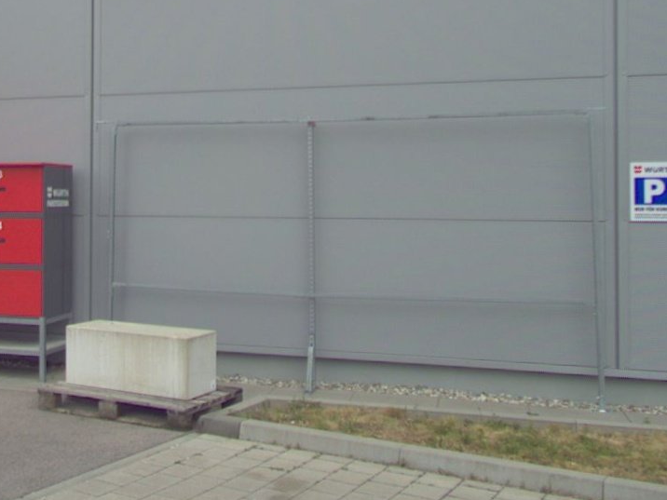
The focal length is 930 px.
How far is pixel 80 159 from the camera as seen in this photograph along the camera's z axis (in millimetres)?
7560

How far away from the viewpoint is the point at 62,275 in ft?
24.6

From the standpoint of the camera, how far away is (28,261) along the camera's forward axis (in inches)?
274

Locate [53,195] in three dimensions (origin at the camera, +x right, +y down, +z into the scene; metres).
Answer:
(-2.24, -0.41, 7.22)

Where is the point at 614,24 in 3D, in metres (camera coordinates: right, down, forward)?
(1.90, -1.54, 6.99)

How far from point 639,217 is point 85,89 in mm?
4275

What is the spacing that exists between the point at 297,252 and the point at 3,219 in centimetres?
232

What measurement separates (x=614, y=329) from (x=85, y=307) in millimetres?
3964

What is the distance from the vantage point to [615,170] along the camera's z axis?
705 centimetres

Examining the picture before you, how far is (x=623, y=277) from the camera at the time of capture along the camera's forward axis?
23.3 feet

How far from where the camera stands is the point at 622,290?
7062 millimetres

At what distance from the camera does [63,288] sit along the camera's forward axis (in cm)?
750

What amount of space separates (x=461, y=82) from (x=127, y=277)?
3.00 metres

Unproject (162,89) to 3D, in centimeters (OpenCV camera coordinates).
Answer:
(-138, -126, 744)

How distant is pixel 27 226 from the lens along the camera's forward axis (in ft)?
22.9

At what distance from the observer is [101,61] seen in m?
7.50
